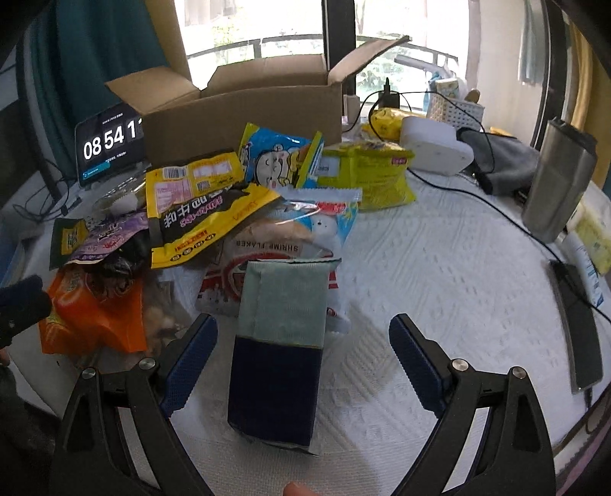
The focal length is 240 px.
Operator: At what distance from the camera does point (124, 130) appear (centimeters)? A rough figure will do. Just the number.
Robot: 37
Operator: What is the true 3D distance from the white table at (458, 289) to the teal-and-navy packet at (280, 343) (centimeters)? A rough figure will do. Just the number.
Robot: 16
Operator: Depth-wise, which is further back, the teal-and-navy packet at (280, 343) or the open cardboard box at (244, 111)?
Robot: open cardboard box
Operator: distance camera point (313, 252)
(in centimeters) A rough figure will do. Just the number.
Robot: 15
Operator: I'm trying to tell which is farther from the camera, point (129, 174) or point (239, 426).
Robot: point (129, 174)
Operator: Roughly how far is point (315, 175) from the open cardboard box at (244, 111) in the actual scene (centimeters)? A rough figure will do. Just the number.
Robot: 12
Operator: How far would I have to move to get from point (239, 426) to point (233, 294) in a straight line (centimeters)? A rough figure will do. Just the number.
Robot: 9
